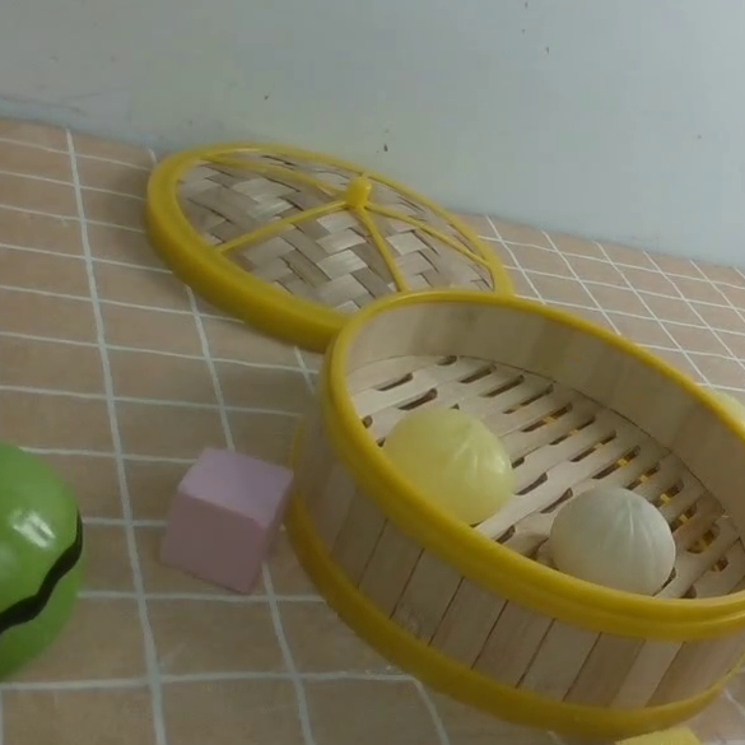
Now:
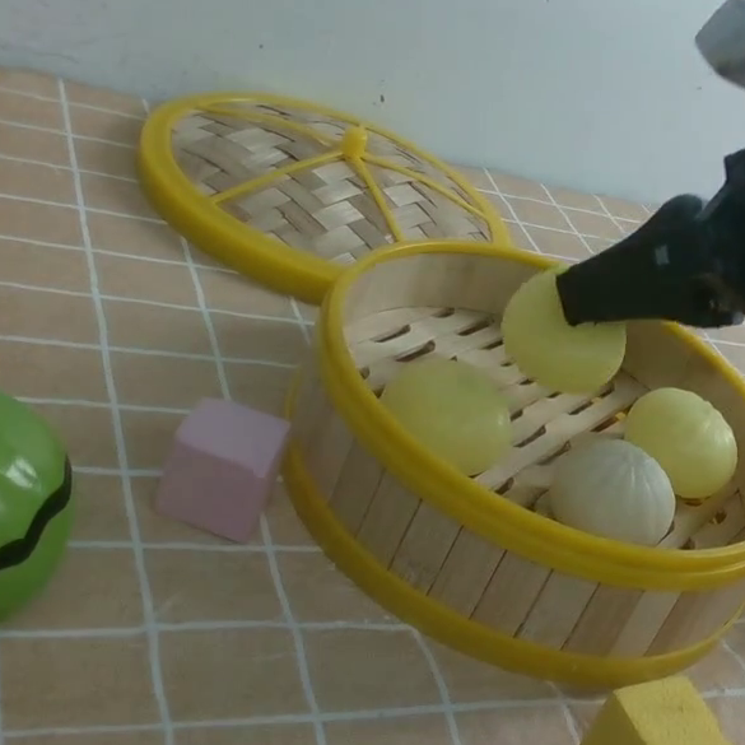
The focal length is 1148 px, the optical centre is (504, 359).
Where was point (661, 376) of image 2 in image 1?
[662, 422]
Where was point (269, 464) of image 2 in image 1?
[272, 513]
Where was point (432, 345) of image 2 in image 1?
[434, 393]
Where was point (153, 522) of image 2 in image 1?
[156, 573]
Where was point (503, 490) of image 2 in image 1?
[504, 539]
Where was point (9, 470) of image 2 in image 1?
[23, 526]
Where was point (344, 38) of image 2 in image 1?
[348, 89]
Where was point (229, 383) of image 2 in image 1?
[233, 432]
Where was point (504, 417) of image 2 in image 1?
[506, 464]
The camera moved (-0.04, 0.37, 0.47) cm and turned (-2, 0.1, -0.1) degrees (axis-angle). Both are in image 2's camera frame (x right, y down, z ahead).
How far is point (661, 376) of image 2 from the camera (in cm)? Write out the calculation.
Same point in image 1: (662, 422)
Lens distortion: small
With the camera's turn undone = (662, 422) rotated by (2, -0.1, 0.1) degrees = (660, 382)
Parallax in y = 382 − 376 = 6 px, too small to triangulate
Estimated depth ≈ 58.8 cm
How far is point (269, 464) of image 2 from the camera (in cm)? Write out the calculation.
Same point in image 1: (272, 513)
Lens distortion: small
With the camera's turn undone = (272, 513) rotated by (2, -0.1, 0.1) degrees = (271, 472)
Parallax in y = 472 − 464 = 8 px, too small to triangulate
Estimated depth ≈ 41.9 cm
